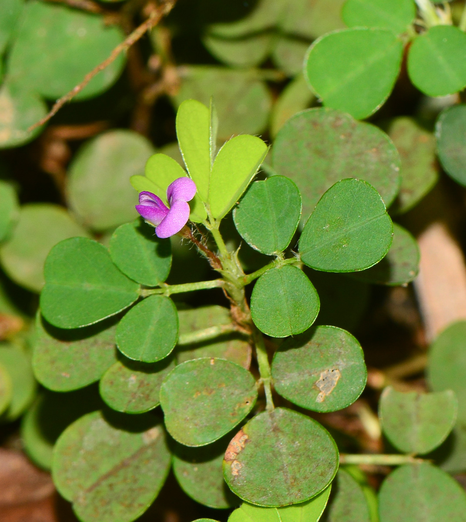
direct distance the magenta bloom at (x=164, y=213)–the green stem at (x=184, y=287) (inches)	0.3
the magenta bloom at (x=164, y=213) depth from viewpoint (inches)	2.5
